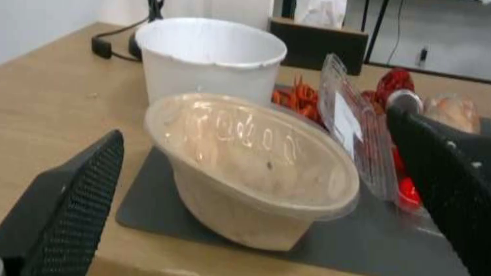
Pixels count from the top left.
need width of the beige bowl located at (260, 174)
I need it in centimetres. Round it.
I'd say 15 cm.
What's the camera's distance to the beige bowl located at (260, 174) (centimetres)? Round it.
Roughly 32 cm from the viewpoint.
